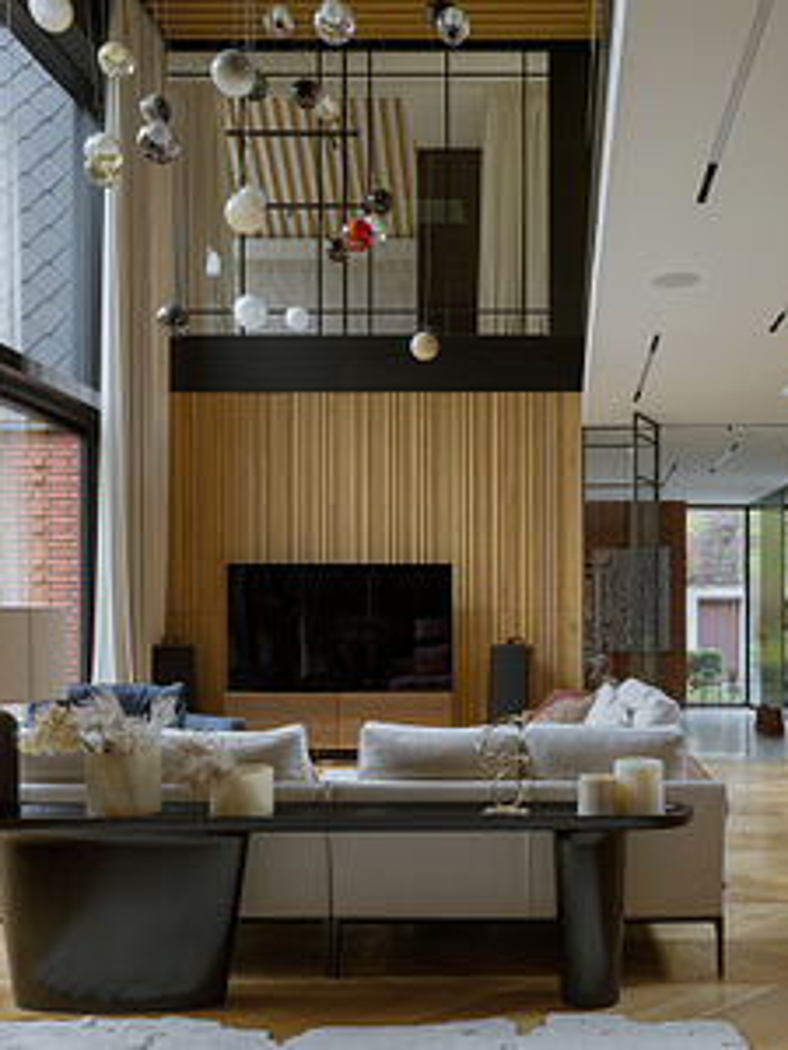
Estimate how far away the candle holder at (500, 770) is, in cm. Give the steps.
Edges: (504, 717), (512, 817)
Actual span ≈ 34.3 cm
Span in pixels = sqrt((512 - 504)^2 + (817 - 717)^2) = 100 px
Focal length ≈ 1290 px
Depth = focal length * actual span / span in pixels = 1290 * 34.3 / 100 = 442.5 cm
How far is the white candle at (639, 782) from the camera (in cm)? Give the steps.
Edges: (639, 757), (639, 815)
Actual span ≈ 18.0 cm
Span in pixels = 815 - 757 = 58 px
Depth = focal length * actual span / span in pixels = 1290 * 18.0 / 58 = 400.3 cm
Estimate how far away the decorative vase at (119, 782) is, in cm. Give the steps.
Edges: (85, 782), (162, 782)
Actual span ≈ 23.9 cm
Span in pixels = 162 - 85 = 77 px
Depth = focal length * actual span / span in pixels = 1290 * 23.9 / 77 = 400.4 cm
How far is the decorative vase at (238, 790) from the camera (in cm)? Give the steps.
Edges: (209, 791), (275, 791)
Actual span ≈ 20.3 cm
Span in pixels = 275 - 209 = 66 px
Depth = focal length * actual span / span in pixels = 1290 * 20.3 / 66 = 396.8 cm
